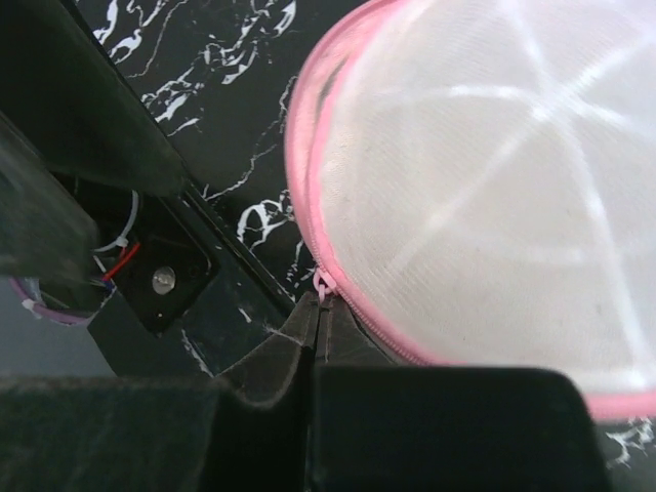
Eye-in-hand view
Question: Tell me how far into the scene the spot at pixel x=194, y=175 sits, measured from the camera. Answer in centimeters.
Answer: That's 32.9 cm.

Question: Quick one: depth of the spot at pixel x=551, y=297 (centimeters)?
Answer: Maybe 14.5 cm.

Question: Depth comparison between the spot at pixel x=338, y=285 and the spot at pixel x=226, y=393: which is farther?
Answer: The spot at pixel x=338, y=285 is deeper.

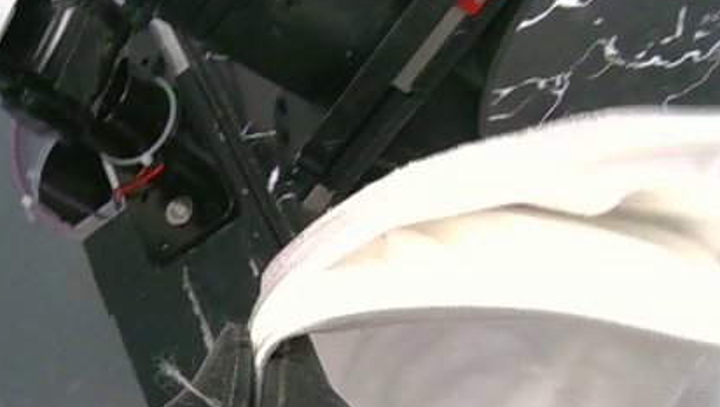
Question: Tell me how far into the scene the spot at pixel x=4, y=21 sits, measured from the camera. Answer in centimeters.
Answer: That's 38.3 cm.

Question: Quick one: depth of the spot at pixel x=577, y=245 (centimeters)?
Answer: Maybe 15.0 cm.

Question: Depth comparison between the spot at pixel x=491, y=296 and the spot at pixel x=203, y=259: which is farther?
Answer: The spot at pixel x=203, y=259 is deeper.

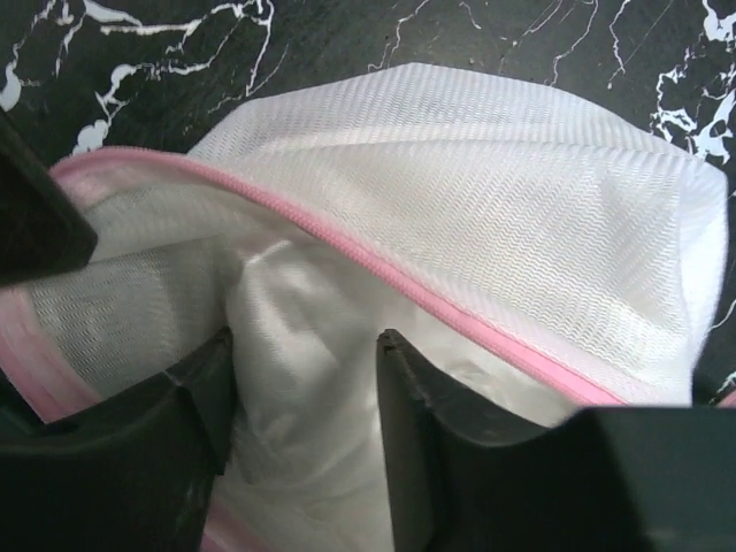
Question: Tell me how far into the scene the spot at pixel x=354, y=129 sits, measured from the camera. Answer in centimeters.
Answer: That's 14.6 cm.

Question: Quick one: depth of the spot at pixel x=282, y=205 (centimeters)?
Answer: Maybe 12.3 cm.

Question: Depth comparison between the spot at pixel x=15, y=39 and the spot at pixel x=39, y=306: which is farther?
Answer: The spot at pixel x=15, y=39 is deeper.

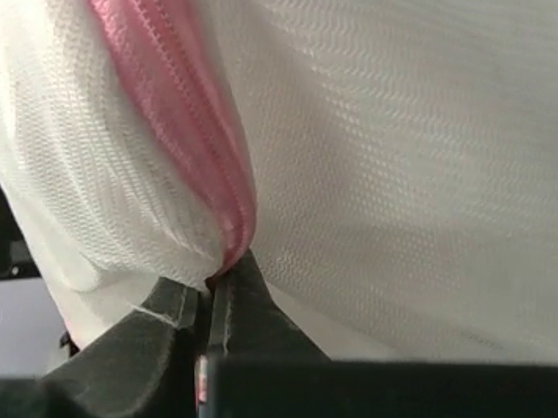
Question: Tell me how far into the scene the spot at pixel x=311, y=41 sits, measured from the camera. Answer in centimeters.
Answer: That's 12.5 cm.

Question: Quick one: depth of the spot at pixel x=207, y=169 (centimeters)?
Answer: Maybe 11.3 cm.

